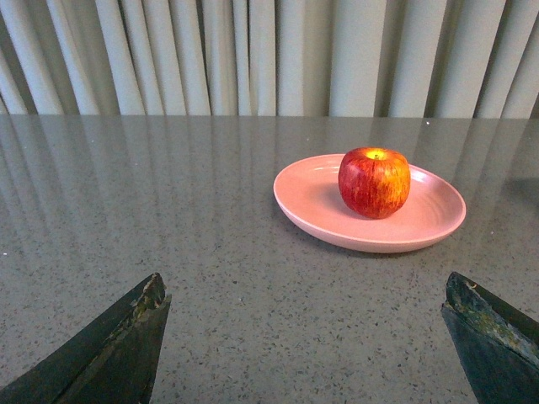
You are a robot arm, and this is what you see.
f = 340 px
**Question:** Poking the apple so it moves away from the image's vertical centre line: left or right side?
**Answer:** left

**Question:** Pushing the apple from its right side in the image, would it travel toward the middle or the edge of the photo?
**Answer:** the middle

